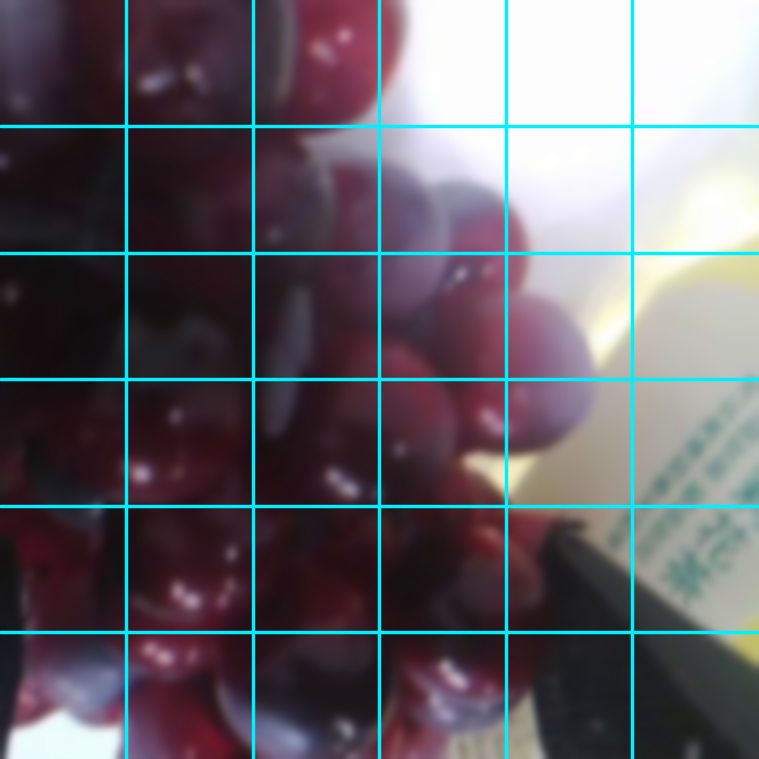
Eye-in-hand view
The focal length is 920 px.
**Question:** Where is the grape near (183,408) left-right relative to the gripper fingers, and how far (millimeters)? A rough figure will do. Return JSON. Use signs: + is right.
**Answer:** {"right_mm": -9}

